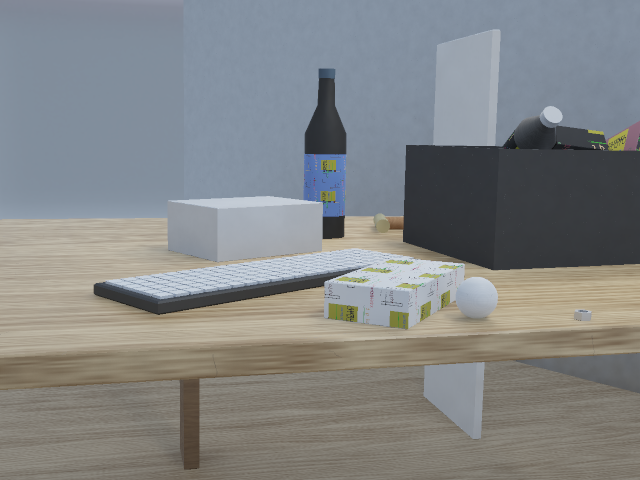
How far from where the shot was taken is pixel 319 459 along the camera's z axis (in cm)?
272.0

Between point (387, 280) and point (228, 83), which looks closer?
point (387, 280)

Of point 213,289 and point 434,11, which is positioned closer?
point 213,289

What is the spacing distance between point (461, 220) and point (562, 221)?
0.146 m

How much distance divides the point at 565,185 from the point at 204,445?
2.044 meters

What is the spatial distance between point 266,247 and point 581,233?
463 mm

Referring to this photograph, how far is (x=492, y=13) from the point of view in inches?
153.65

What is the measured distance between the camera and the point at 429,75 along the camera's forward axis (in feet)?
13.847

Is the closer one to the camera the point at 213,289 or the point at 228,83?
the point at 213,289

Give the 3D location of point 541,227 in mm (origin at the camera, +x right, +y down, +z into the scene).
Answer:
(316, -18, 1113)

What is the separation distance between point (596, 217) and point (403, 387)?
2477mm

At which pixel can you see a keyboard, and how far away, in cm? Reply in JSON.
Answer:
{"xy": [235, 281], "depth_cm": 88.8}

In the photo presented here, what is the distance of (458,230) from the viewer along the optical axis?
46.75 inches

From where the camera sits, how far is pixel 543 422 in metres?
3.117

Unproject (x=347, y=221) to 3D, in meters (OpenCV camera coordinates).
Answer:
(0.059, -0.040, 1.684)

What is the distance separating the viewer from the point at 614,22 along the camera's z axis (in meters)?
3.451

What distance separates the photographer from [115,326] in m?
0.741

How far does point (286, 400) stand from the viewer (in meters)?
3.316

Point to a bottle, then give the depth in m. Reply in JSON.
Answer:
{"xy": [326, 158], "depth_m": 1.376}
